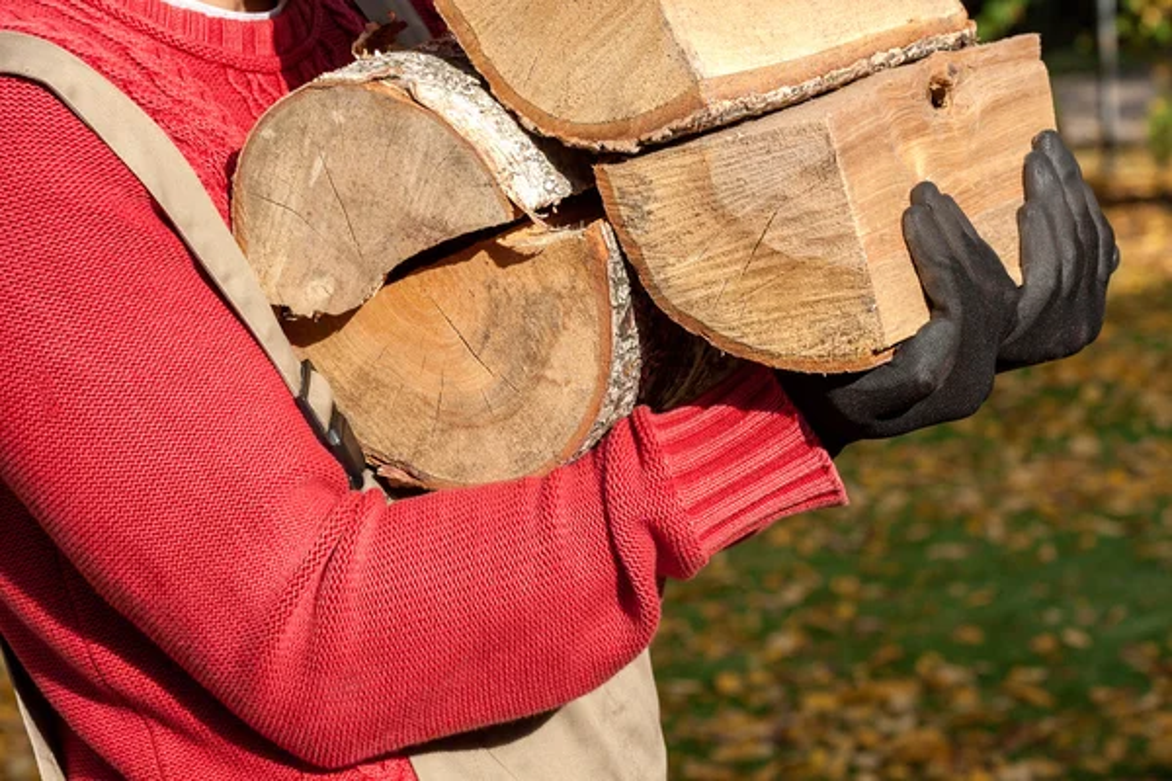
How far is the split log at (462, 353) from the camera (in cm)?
174.8
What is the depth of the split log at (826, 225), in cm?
165.8
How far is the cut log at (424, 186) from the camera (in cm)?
170.9
